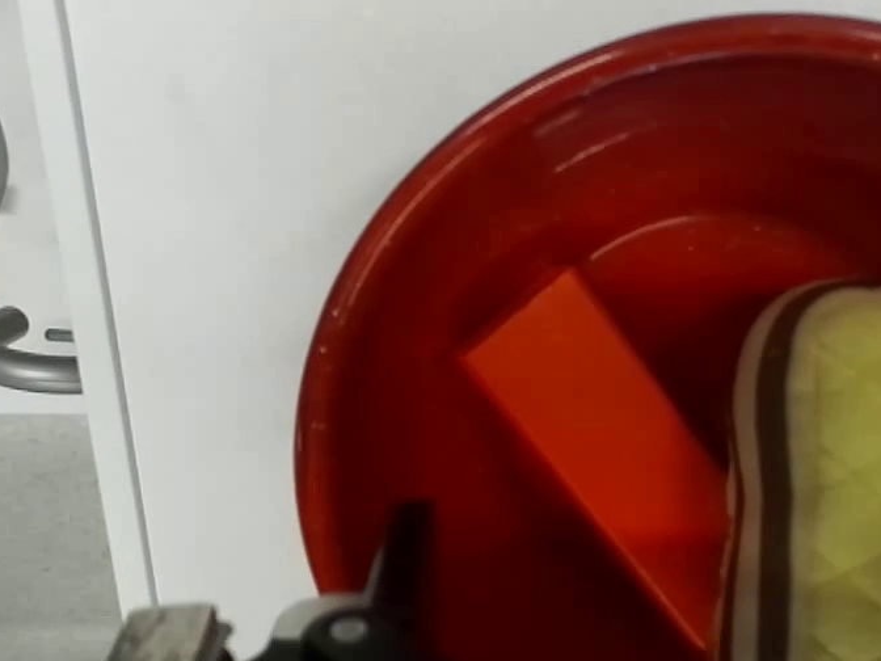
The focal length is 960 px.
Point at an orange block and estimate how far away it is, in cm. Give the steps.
Pixel: (563, 375)
Edge pixels: (576, 507), (682, 421)
Apparent span = √((682 - 576)² + (507 - 421)²) = 136 px
Real span ≈ 2.8 cm
Depth = focal length × real span / apparent span = 960 × 2.8 / 136 = 19.8 cm
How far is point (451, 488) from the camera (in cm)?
20.7
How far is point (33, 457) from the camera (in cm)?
118.2
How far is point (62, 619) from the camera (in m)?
1.255
